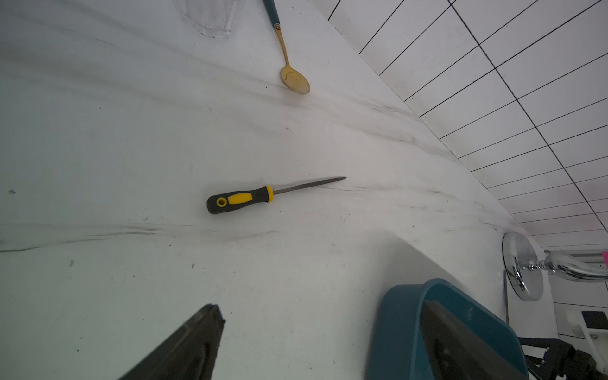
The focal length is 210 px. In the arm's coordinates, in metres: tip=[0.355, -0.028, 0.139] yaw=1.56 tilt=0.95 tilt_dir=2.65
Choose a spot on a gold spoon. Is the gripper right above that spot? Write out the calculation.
Gold spoon: at (292, 78)
Spot straight below the gripper: (238, 290)
Offset right in the picture ≈ 0.040 m
Offset up in the picture ≈ 0.239 m
Picture right, in the arm's axes = (cos(yaw), sin(yaw)) = (cos(1.56), sin(1.56)) = (0.011, 1.000)
Picture up, in the arm's axes = (-sin(yaw), cos(yaw)) = (-1.000, 0.011)
Move = offset right × picture right + offset up × picture up = 0.040 × (0.011, 1.000) + 0.239 × (-1.000, 0.011) = (-0.239, 0.043) m
New position = tip + move = (0.355, -0.028) + (-0.239, 0.043) = (0.116, 0.015) m
Distance to move = √((-0.239)² + 0.043²) = 0.243 m
Lined up (within 0.02 m)? 0.243 ≥ 0.02, so no
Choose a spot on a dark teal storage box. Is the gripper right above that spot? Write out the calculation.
Dark teal storage box: at (397, 355)
Spot straight below the gripper: (238, 290)
Offset right in the picture ≈ 0.148 m
Offset up in the picture ≈ -0.058 m
Picture right, in the arm's axes = (cos(yaw), sin(yaw)) = (cos(1.56), sin(1.56)) = (0.011, 1.000)
Picture up, in the arm's axes = (-sin(yaw), cos(yaw)) = (-1.000, 0.011)
Move = offset right × picture right + offset up × picture up = 0.148 × (0.011, 1.000) + (-0.058) × (-1.000, 0.011) = (0.060, 0.147) m
New position = tip + move = (0.355, -0.028) + (0.060, 0.147) = (0.415, 0.119) m
Distance to move = √(0.060² + 0.147²) = 0.159 m
Lined up (within 0.02 m)? 0.159 ≥ 0.02, so no
